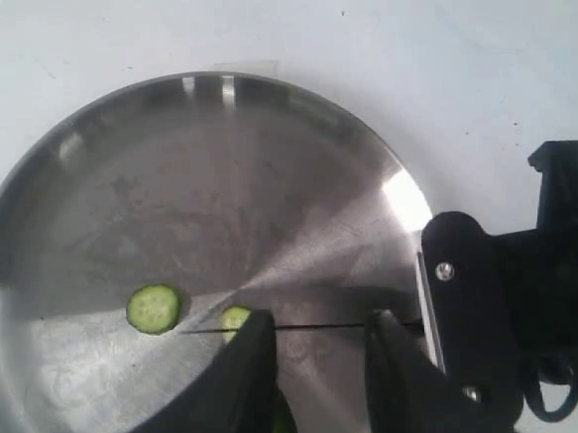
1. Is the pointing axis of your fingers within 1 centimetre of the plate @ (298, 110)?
No
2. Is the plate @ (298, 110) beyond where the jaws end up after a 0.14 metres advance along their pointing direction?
Yes
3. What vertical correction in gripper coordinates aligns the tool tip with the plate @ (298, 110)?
Up 0.025 metres
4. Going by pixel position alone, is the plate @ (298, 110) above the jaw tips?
Yes
